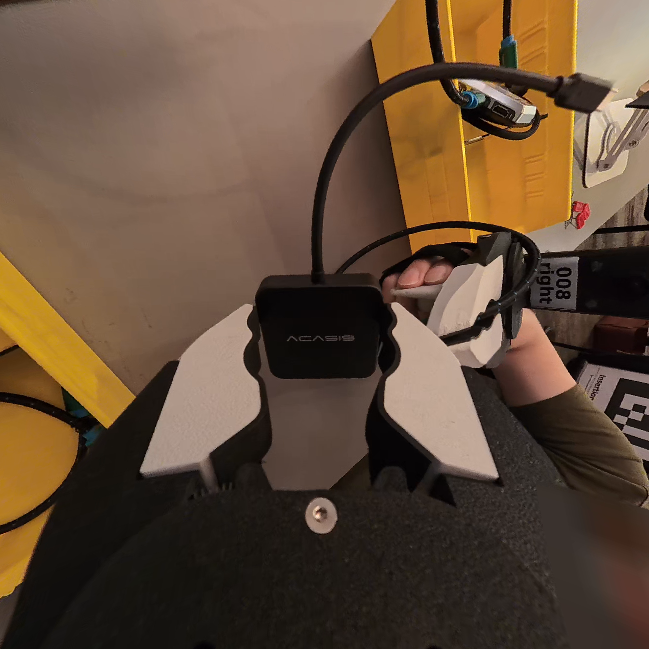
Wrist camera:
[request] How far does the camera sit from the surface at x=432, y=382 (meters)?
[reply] About 0.083m
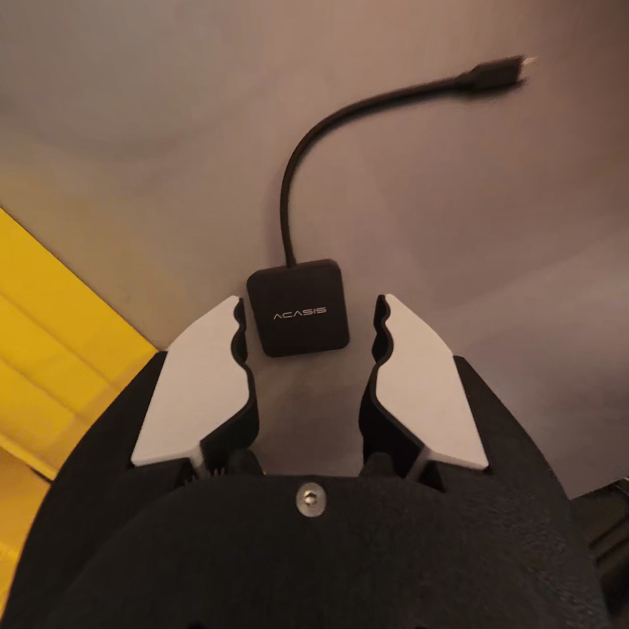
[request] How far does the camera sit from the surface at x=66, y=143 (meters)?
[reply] About 0.153m
